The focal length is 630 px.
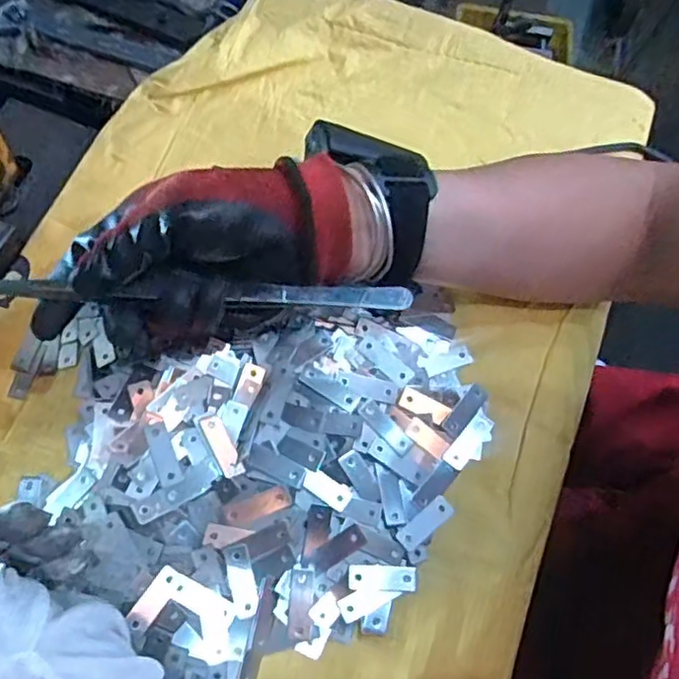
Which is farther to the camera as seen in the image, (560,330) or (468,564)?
(560,330)

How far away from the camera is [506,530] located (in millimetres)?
330

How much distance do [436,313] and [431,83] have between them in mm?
175

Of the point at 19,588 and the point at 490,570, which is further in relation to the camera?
the point at 490,570

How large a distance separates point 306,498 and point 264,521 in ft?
0.080

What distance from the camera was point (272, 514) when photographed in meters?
0.320

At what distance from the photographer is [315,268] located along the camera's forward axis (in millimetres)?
332

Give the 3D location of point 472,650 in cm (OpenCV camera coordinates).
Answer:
(6.6, 15.6, 30.4)

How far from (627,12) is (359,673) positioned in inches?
59.84

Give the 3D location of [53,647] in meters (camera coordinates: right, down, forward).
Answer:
(-0.107, 0.116, 0.222)

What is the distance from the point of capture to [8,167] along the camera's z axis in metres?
0.293

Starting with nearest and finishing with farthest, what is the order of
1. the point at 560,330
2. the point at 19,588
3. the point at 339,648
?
1. the point at 19,588
2. the point at 339,648
3. the point at 560,330

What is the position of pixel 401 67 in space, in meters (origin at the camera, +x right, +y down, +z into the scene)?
(0.043, -0.190, 0.471)

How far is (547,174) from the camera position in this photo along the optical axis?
1.162 feet

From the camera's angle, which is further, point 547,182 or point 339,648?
point 547,182

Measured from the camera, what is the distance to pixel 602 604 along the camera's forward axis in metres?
0.430

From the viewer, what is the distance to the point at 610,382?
1.564ft

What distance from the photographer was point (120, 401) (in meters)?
0.340

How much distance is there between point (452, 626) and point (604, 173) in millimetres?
253

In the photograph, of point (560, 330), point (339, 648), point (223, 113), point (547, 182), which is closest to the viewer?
point (339, 648)

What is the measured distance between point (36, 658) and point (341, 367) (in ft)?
0.681

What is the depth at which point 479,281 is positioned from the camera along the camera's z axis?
36.3 cm

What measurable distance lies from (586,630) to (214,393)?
31.0 centimetres
